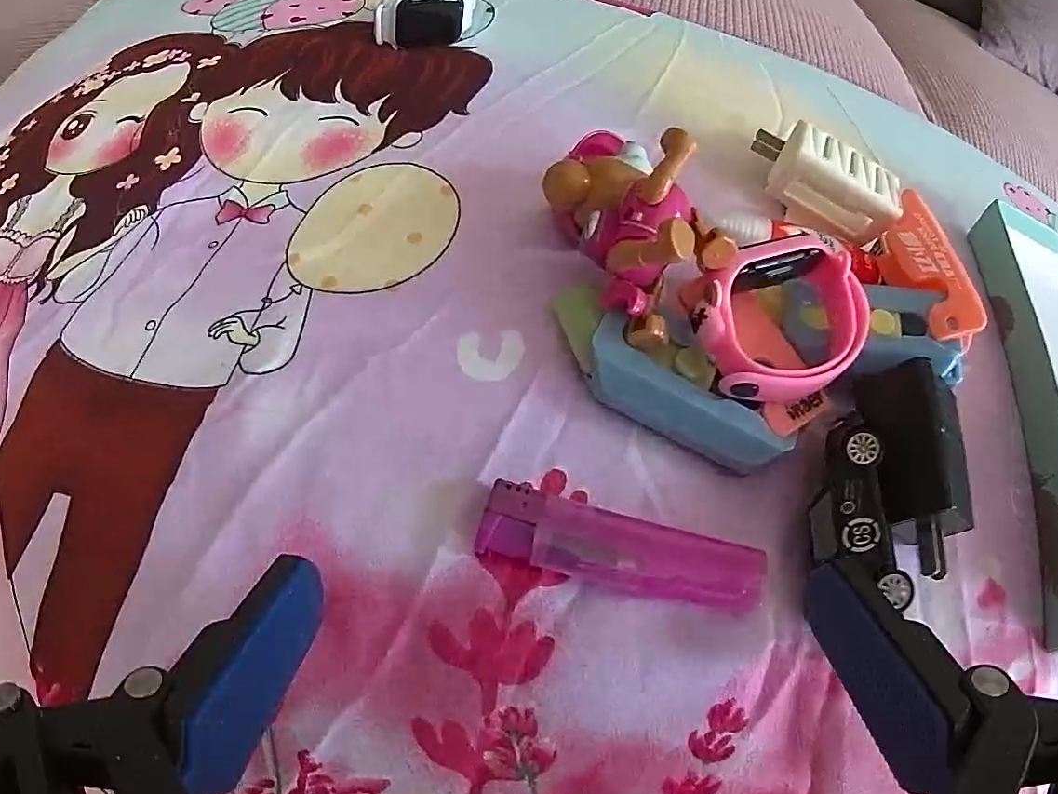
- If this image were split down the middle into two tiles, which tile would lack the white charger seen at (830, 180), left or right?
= left
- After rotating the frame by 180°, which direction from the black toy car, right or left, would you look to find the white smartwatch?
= right
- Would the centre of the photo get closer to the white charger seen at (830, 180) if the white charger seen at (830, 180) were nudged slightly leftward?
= yes
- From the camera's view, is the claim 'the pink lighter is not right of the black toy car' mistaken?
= no
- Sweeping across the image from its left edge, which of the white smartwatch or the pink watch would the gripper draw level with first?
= the white smartwatch
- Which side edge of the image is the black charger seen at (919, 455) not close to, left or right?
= left
